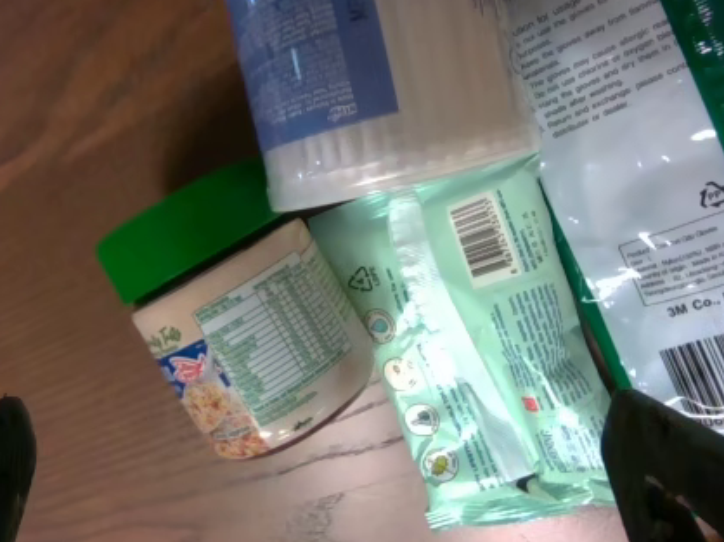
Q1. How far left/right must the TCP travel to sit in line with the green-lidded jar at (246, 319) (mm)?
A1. 18 millimeters left

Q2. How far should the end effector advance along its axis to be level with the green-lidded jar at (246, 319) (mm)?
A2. roughly 68 millimeters

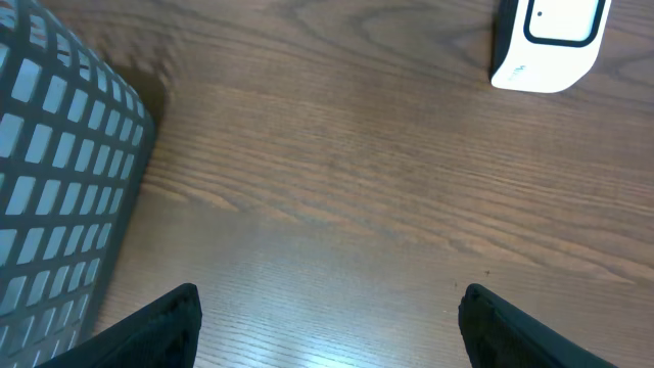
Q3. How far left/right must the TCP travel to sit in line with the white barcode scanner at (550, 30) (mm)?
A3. 221 millimeters right

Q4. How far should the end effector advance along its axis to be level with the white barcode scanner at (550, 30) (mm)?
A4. roughly 293 millimeters

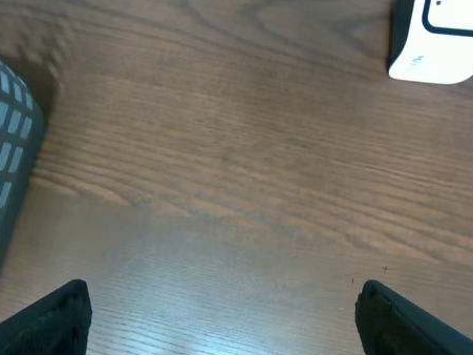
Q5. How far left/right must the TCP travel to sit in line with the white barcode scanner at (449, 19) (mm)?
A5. 221 millimeters right

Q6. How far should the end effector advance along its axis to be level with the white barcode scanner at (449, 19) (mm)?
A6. roughly 294 millimeters

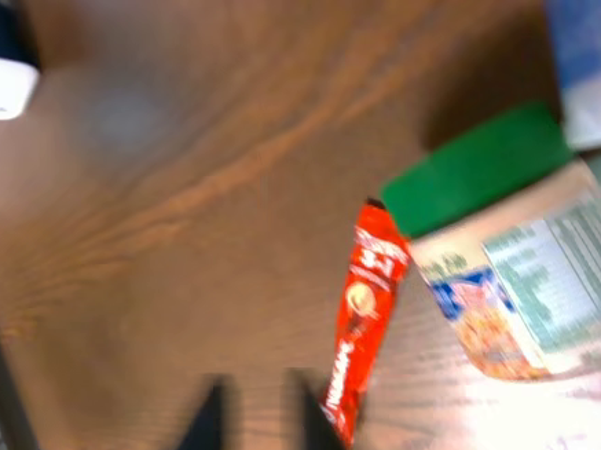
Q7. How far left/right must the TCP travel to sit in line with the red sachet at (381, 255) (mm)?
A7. 67 millimeters right

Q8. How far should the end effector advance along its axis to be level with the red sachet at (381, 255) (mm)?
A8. roughly 140 millimeters

